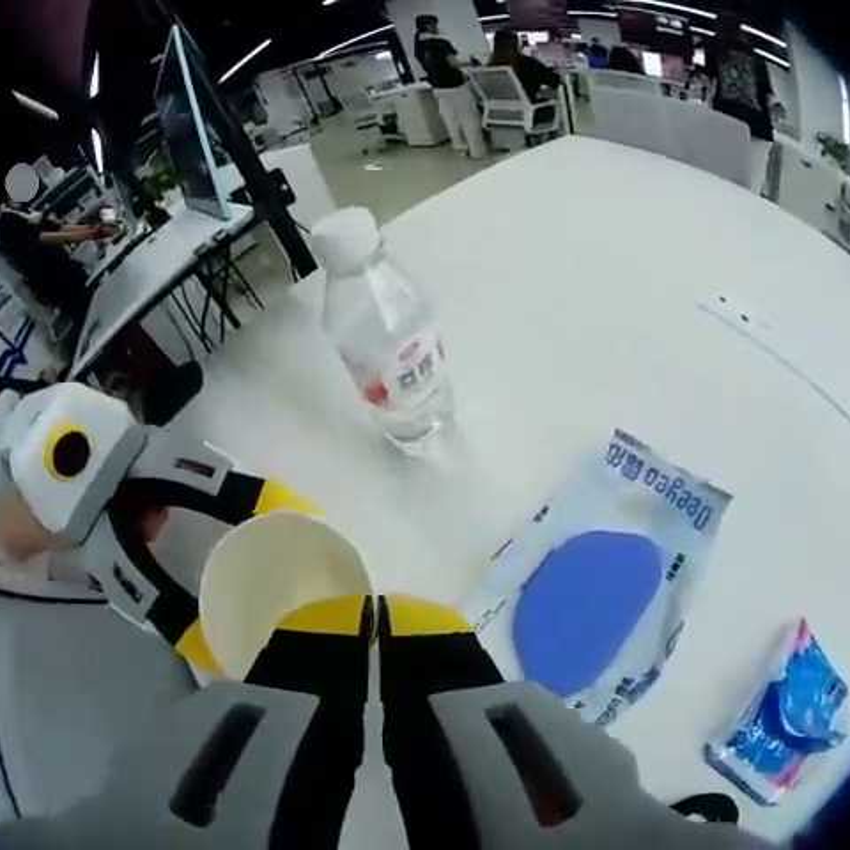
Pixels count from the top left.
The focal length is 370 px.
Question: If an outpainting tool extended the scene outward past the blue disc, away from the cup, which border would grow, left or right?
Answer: Right.

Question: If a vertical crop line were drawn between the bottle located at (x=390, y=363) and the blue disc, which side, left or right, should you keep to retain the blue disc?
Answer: Right.

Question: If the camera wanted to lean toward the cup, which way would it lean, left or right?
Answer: Left.

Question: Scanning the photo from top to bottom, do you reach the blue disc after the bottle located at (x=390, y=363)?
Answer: Yes.

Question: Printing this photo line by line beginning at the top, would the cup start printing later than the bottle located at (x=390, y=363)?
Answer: Yes.

